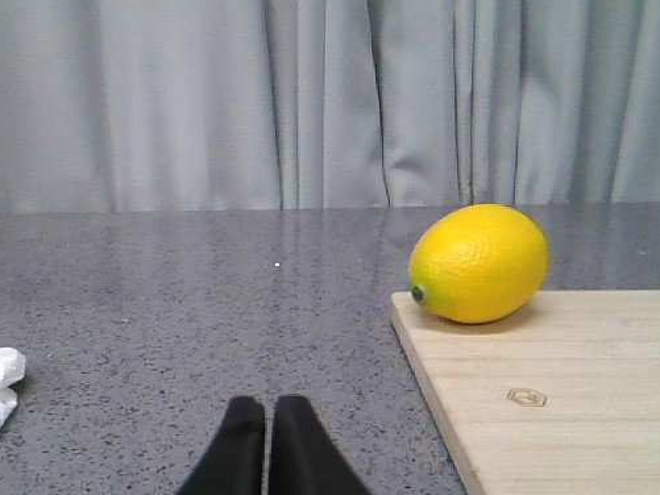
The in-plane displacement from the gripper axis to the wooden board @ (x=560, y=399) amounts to 136 mm to the right and 94 mm down.
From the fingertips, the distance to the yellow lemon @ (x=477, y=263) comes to 261 mm.
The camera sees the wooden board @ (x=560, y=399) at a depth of 300 mm.
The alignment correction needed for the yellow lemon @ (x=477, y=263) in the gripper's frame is 115 mm to the right and 54 mm down.
